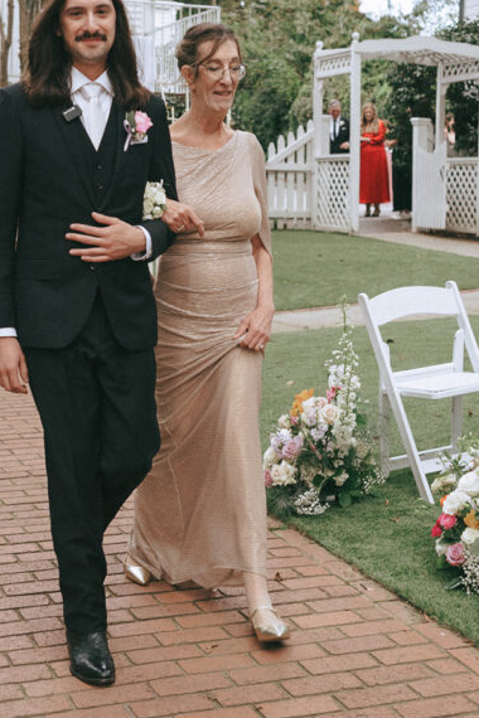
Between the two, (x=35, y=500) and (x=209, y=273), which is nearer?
(x=209, y=273)

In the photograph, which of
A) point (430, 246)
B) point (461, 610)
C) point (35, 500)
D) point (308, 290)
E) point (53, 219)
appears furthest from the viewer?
point (430, 246)

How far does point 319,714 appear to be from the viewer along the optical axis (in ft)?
11.9

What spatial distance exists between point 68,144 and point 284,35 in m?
27.1

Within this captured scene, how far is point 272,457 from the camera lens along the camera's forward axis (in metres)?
5.75

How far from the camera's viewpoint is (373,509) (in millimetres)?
5704

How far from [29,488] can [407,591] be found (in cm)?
223

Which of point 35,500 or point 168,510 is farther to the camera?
point 35,500

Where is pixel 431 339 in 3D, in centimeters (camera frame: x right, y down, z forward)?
(160, -17, 1029)

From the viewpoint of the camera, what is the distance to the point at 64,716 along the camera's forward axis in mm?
3608

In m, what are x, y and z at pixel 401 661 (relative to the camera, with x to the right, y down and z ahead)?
(0.52, 0.97, 4.03)

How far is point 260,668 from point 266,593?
326 mm

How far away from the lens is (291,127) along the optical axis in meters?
25.3

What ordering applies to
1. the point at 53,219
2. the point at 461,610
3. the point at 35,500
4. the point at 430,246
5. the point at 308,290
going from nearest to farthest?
the point at 53,219 → the point at 461,610 → the point at 35,500 → the point at 308,290 → the point at 430,246

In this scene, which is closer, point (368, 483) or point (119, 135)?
point (119, 135)

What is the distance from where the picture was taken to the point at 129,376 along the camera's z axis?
387cm

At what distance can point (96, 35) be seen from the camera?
3.71 meters

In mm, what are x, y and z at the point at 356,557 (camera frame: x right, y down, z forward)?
(470, 798, 5040)

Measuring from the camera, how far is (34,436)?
7276 millimetres

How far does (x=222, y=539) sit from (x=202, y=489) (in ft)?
0.62

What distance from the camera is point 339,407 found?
567 centimetres

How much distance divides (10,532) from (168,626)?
1.32 m

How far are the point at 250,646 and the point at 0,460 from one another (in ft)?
9.42
